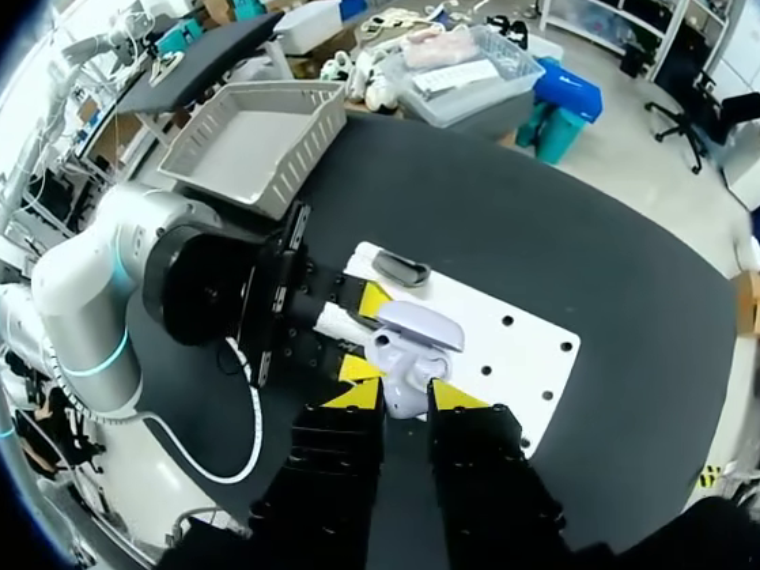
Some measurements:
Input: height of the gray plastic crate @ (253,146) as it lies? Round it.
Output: 8 centimetres
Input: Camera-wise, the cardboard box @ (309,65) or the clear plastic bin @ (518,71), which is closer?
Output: the clear plastic bin
